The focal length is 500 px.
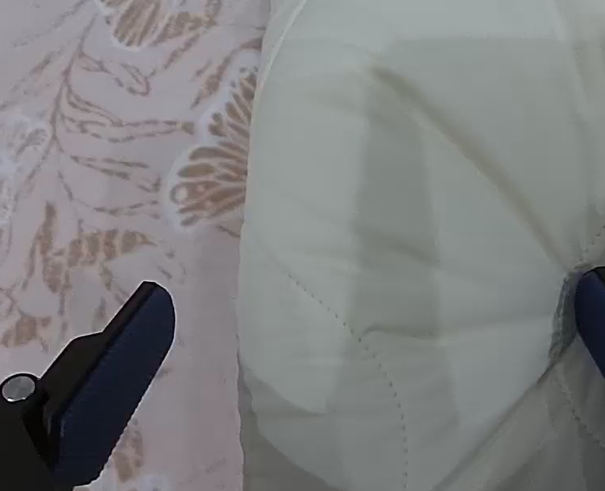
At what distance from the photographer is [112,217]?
0.222 metres

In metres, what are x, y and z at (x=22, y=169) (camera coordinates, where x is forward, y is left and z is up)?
(0.246, 0.158, 0.034)

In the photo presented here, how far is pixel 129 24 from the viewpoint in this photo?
0.830ft

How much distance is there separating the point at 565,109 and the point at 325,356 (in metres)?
0.081

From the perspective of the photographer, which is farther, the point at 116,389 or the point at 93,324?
the point at 93,324

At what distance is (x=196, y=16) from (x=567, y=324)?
227 mm

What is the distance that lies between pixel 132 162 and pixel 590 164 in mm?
195

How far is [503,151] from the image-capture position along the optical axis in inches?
4.20

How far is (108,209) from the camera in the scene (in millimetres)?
223

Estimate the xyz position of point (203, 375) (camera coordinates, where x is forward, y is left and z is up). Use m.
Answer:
(0.191, 0.040, -0.053)

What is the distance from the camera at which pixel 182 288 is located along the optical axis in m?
0.203

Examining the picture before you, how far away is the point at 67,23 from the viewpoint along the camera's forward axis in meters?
0.268

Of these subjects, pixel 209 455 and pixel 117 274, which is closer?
pixel 209 455

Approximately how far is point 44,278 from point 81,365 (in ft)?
0.525

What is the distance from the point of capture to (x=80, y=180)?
232 mm

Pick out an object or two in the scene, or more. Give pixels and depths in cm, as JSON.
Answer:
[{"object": "padded cream jacket", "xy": [571, 129], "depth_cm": 10.5}]

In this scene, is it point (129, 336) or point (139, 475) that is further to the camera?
point (139, 475)

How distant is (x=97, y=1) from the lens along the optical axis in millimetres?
267
